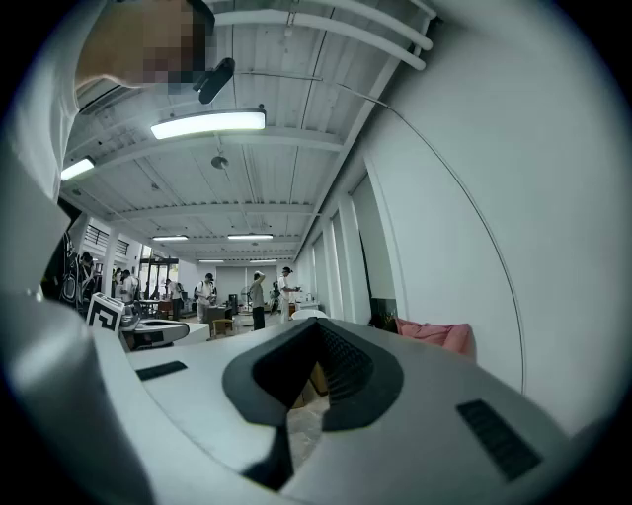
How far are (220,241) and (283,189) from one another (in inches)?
120.38

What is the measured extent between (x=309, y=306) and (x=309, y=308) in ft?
0.178

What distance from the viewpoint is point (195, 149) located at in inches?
55.70

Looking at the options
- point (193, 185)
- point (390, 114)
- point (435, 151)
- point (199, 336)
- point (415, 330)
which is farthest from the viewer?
point (193, 185)

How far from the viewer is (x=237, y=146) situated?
156.1 cm

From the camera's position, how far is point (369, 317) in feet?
6.110

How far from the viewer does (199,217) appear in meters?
3.043

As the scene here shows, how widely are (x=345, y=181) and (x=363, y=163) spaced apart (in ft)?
1.416

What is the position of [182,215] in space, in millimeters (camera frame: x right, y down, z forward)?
(-2942, -681, 2537)

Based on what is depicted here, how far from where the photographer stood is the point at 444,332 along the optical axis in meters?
0.641

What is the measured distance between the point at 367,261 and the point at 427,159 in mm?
1435

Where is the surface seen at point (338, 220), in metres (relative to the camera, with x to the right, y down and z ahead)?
(0.384, -0.516, 2.858)

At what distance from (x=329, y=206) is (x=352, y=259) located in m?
1.227

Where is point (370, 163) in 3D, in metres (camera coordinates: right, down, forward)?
(0.552, -0.884, 1.410)

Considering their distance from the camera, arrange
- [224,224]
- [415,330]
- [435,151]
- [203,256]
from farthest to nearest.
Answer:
[203,256] > [224,224] > [415,330] > [435,151]

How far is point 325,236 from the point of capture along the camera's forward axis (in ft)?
10.247

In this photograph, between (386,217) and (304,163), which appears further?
(304,163)

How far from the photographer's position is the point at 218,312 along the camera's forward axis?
3.369 meters

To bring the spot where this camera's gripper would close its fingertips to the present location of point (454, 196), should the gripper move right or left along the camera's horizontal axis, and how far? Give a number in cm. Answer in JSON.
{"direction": "right", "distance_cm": 77.0}

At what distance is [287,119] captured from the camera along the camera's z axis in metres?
1.337

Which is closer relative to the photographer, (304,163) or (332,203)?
(304,163)

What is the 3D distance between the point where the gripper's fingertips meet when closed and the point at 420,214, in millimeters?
1104

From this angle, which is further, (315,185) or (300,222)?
(300,222)

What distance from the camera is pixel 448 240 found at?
706mm

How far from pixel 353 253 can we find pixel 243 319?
16.327 feet

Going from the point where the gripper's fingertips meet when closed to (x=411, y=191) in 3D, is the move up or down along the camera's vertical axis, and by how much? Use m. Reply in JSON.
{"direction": "up", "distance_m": 0.460}

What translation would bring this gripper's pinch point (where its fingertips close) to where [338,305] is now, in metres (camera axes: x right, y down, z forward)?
(0.391, 1.080, 2.667)
